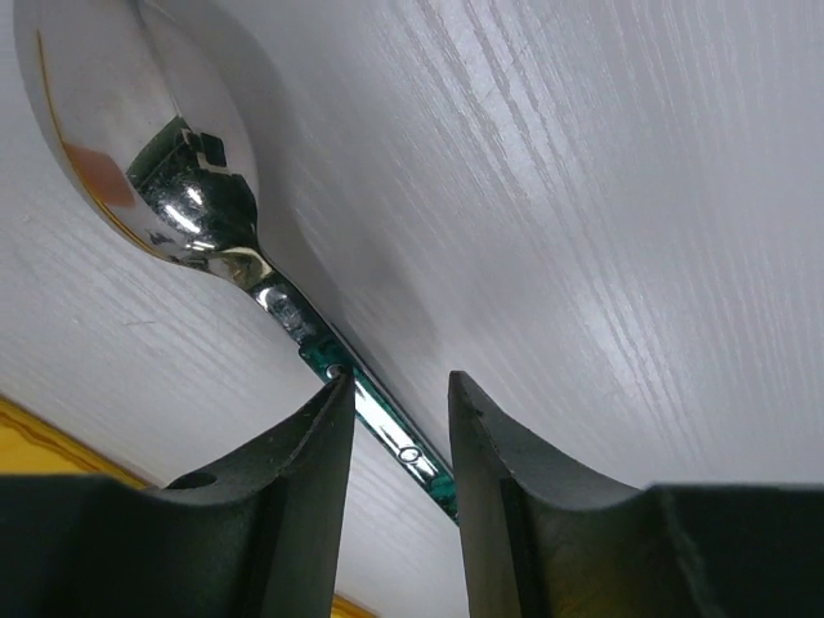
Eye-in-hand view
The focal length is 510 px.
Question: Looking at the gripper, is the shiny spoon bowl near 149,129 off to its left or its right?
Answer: Left

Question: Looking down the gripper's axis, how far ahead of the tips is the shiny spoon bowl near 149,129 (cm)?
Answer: 1.1 cm

